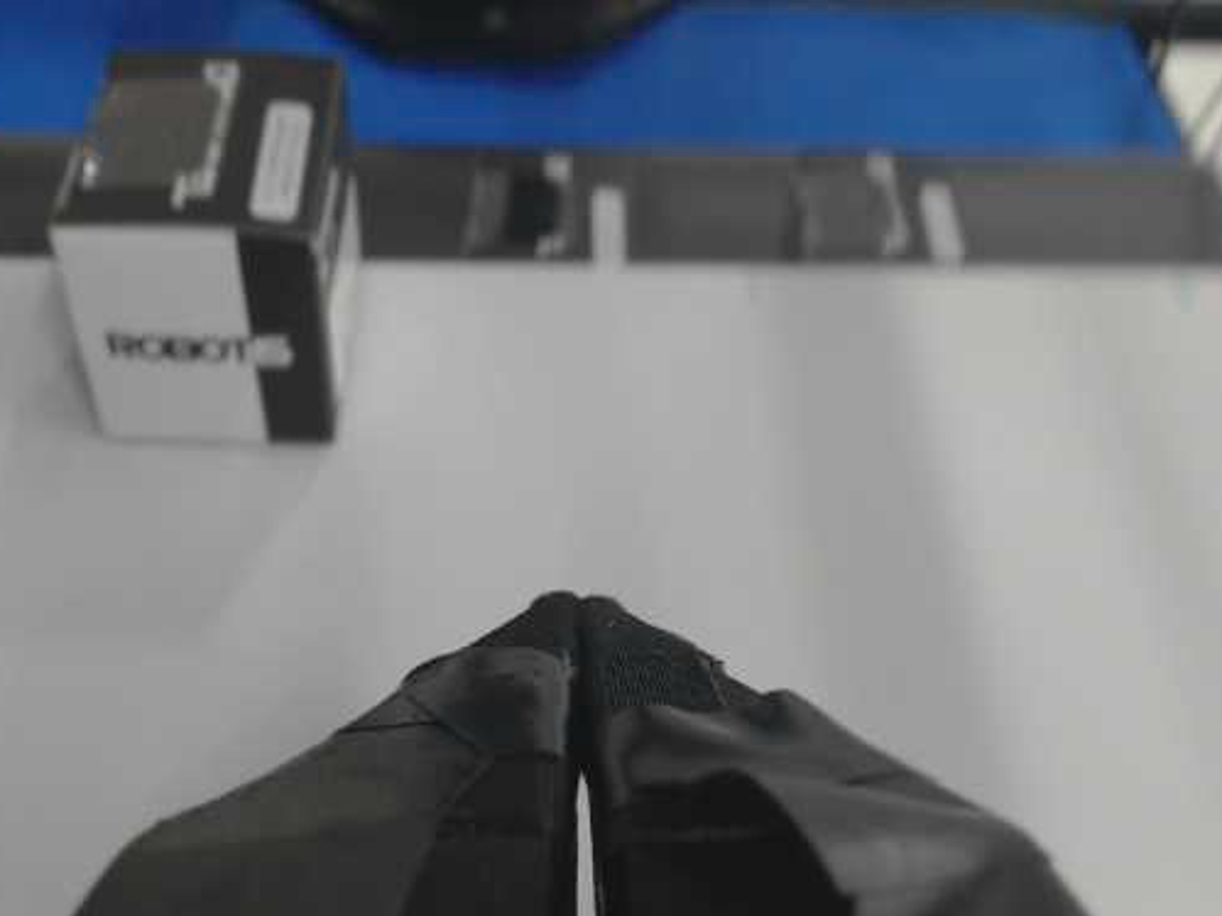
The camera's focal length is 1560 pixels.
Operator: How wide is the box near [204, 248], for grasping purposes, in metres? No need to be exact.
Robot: 0.05 metres
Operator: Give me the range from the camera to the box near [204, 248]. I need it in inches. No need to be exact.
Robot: 11 inches
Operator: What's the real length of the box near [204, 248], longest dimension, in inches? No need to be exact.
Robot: 3 inches
